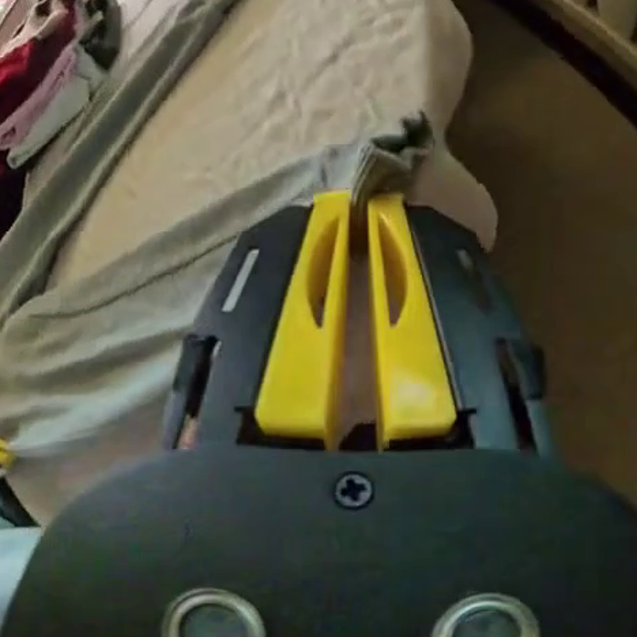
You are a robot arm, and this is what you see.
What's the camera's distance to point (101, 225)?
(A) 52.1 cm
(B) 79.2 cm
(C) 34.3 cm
(A)

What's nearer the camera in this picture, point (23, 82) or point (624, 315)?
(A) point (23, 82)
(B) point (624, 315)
(A)

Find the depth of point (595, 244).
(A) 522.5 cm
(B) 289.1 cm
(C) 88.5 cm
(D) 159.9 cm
(C)

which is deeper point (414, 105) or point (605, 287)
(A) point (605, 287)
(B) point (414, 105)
(A)

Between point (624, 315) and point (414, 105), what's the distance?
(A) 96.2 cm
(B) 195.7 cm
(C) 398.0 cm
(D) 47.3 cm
(A)

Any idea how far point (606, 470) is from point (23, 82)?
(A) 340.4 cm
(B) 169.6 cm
(B)

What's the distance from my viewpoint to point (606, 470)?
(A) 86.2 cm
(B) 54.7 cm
(A)

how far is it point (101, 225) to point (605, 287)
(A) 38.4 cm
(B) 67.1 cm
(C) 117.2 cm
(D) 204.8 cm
(C)

